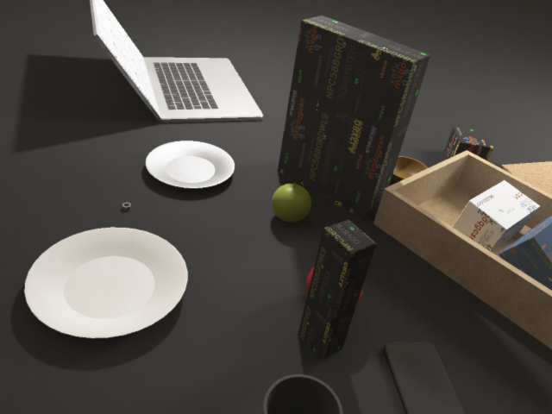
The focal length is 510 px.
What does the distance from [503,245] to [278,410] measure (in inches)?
22.04

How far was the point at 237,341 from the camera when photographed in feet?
2.142

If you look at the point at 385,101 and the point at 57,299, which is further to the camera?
the point at 385,101

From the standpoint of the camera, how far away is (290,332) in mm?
676

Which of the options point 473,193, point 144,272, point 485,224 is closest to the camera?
point 144,272

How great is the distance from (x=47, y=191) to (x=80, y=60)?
1.870 feet

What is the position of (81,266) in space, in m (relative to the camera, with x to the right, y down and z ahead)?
(-0.273, 0.083, 0.717)

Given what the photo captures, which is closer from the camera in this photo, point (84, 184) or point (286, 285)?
point (286, 285)

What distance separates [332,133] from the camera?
34.25 inches

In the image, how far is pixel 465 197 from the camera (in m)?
1.002

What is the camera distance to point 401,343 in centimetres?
67.5

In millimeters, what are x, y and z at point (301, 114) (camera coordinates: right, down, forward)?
(45, -163, 898)

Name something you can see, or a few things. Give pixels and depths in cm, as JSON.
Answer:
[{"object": "laptop", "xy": [175, 78], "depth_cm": 124.4}, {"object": "box", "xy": [348, 112], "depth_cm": 83.2}, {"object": "plate", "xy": [106, 282], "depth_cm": 69.9}]

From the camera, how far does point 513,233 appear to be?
892 mm

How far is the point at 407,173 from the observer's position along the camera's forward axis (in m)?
1.043

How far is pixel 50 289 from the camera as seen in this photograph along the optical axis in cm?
66.8

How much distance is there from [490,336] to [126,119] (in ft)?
2.631

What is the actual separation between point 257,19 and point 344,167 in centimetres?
106.8
